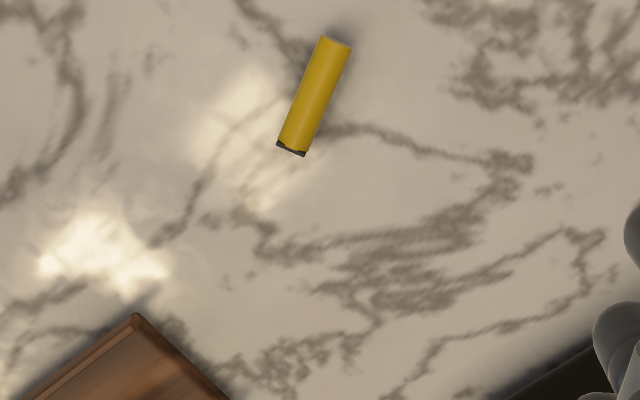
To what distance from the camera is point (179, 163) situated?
48.1cm

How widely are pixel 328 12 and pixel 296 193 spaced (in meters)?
0.15

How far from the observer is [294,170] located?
0.48m

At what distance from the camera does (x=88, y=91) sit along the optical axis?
46.0 centimetres

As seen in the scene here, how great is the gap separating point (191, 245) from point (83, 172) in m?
0.11

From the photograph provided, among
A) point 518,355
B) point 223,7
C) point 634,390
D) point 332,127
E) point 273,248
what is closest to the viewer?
point 634,390

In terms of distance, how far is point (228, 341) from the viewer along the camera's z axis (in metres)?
0.54

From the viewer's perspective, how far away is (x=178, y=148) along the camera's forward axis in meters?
0.48

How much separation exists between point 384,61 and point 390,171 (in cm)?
8.9

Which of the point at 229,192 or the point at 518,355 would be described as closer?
the point at 229,192

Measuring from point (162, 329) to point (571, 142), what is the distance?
38.7 cm

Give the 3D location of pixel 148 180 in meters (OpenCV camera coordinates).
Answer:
(-0.141, -0.016, 0.486)

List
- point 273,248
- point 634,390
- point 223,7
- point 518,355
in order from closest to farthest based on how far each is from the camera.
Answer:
point 634,390
point 223,7
point 273,248
point 518,355

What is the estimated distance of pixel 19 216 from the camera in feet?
1.63

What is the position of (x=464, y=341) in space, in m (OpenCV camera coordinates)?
(0.133, 0.130, 0.543)

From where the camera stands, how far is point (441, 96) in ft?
1.52

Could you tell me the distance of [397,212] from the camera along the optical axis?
0.50 metres

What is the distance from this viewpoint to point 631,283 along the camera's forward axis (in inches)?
20.61

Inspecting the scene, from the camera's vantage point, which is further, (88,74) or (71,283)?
(71,283)

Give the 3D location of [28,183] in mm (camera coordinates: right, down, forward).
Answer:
(-239, -14, 486)

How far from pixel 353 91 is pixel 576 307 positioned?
0.924ft

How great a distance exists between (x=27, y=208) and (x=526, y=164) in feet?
1.36

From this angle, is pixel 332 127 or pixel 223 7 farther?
pixel 332 127
